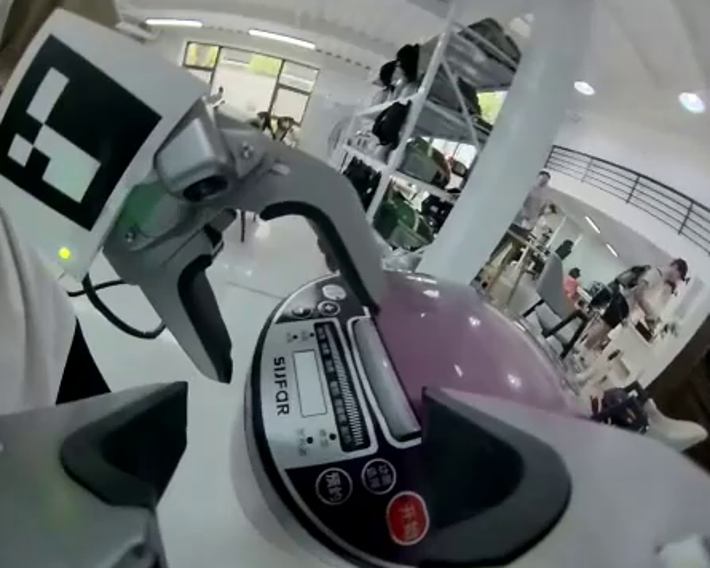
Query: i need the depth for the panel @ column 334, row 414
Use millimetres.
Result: Roughly 127mm from the viewpoint.
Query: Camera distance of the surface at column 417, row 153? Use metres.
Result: The depth is 1.280m.
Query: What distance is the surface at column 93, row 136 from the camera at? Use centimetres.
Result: Roughly 5.1cm from the viewpoint.
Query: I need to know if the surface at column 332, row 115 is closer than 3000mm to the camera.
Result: No
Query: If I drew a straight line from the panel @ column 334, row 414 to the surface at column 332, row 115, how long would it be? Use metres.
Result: It comes to 6.100m.
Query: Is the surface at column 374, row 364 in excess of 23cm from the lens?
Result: No
